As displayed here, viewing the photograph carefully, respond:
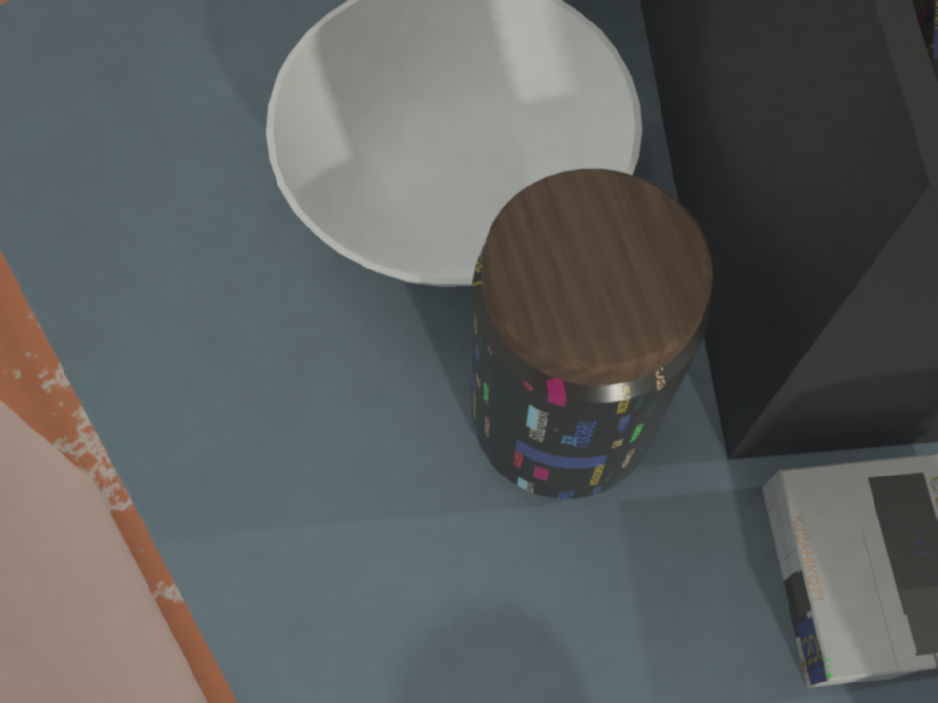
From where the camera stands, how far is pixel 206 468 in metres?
0.456

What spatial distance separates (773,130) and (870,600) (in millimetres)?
184

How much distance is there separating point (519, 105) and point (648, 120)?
6.5 cm

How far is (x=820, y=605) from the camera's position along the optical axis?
0.405 metres

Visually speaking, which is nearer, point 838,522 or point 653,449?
point 838,522

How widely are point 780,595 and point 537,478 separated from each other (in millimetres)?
112

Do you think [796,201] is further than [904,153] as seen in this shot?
Yes

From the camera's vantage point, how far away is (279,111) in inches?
18.83

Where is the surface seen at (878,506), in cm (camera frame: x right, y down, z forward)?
(16.4, 6.2, 42.0)

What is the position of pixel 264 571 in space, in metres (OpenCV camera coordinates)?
(-0.085, 0.092, 0.438)

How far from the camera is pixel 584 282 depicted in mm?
334

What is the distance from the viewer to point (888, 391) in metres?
0.393

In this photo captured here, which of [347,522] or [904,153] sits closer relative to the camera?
[904,153]

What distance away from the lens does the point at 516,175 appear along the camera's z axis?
511mm

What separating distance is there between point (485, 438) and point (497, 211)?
12.4 centimetres

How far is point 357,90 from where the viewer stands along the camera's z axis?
515 mm

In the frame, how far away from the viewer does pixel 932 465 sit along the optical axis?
427 mm
